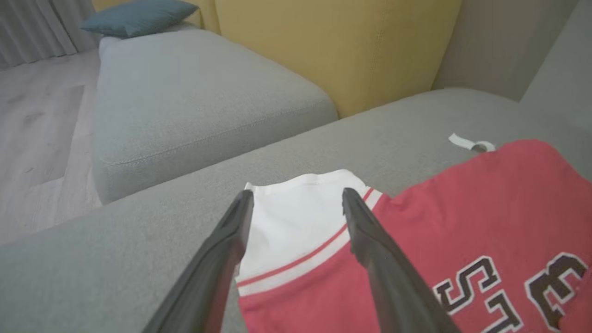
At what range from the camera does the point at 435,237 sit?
204 mm

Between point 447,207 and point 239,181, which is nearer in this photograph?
point 447,207

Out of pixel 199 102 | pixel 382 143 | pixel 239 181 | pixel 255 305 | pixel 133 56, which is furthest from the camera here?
pixel 133 56

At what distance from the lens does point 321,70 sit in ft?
2.10

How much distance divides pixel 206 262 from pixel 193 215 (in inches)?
7.72

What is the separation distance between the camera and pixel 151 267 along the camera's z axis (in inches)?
7.84

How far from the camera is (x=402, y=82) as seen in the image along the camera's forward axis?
1.894ft

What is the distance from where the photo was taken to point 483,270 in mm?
185

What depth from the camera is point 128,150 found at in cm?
40.2

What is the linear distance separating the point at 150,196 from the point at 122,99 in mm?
394

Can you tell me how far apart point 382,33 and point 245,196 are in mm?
535

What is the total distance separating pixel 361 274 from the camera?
7.18 inches

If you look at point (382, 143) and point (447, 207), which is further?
point (382, 143)

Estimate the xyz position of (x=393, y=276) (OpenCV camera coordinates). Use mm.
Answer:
(28, 29, 64)

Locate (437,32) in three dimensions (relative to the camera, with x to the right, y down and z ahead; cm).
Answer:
(34.5, -35.4, 53.9)

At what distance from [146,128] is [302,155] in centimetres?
32.2

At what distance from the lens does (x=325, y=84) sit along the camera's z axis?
645 millimetres

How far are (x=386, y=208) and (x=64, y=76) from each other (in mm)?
2732

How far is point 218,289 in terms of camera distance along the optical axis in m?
0.07

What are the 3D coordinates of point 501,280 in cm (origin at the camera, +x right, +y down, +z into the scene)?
(16.8, 8.6, 17.8)

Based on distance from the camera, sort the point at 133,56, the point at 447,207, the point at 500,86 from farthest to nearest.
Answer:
1. the point at 133,56
2. the point at 500,86
3. the point at 447,207

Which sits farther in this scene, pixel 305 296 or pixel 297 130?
pixel 297 130

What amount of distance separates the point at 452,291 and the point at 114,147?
0.54 m
